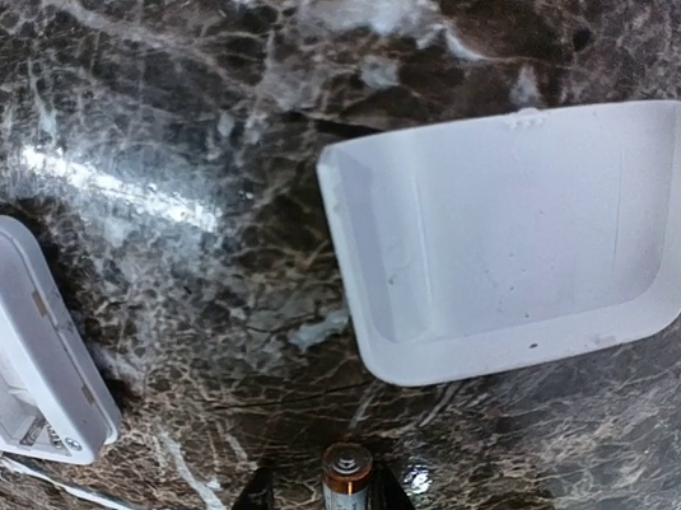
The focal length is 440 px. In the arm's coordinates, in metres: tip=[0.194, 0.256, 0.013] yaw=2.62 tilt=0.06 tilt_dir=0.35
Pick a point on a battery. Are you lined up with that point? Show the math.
Battery: pixel (348, 461)
Going straight down, the gripper lands at: (321, 485)
Error right in the image: about 0.006 m
Error up in the image: about 0.014 m
Image right, in the arm's axes = (cos(yaw), sin(yaw)) = (cos(2.62), sin(2.62)) = (-0.867, 0.498)
Image up, in the arm's axes = (-sin(yaw), cos(yaw)) = (-0.498, -0.867)
Move = error right * image right + error up * image up = 0.006 * (-0.867, 0.498) + 0.014 * (-0.498, -0.867) = (-0.012, -0.009) m
Goal = tip + move = (0.194, 0.256) + (-0.012, -0.009) = (0.182, 0.247) m
Distance to move = sqrt((-0.012)^2 + (-0.009)^2) = 0.015 m
Lined up (within 0.02 m)? 0.015 < 0.02, so yes
